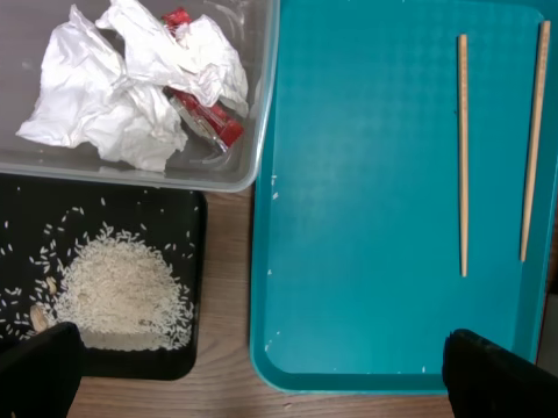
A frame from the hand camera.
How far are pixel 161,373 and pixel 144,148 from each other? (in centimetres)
Best guess: 22.7cm.
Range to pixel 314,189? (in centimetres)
37.8cm.
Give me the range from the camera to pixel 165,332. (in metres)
It's roughly 0.376m from the lens.
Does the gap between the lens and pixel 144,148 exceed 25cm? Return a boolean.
true
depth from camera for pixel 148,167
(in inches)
12.4in.
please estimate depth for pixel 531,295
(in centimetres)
It's about 40.4cm away.
